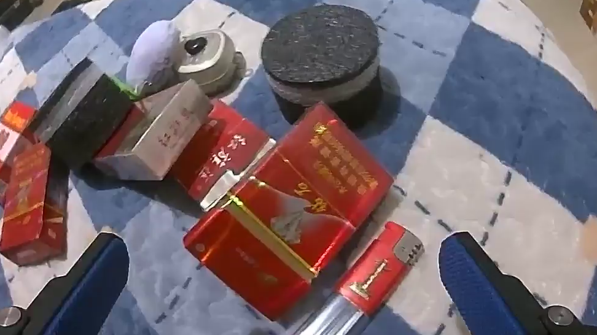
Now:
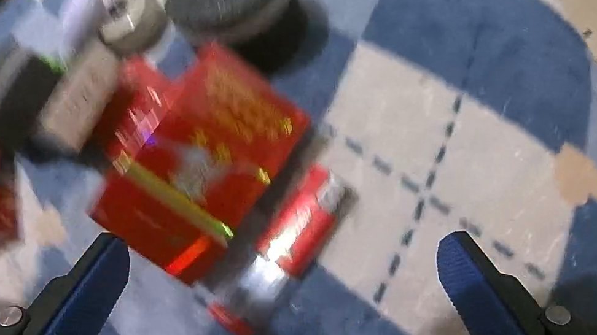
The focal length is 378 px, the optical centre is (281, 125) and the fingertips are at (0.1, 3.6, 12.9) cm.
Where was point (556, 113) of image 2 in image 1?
[584, 189]
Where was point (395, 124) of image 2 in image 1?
[457, 190]
